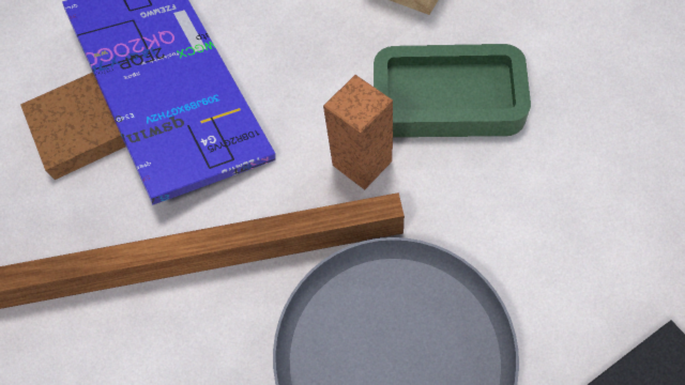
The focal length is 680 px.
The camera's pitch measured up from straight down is 26°.
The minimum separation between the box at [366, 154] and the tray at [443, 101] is 0.4 in.
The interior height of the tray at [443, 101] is 0.3 in.
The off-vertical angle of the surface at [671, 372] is 90°.
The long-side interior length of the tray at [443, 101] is 2.7 in.
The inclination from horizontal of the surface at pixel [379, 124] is 90°.
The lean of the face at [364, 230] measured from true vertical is 0°.
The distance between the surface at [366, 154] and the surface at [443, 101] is 2.8 in.
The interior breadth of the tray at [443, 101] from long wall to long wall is 1.4 in.
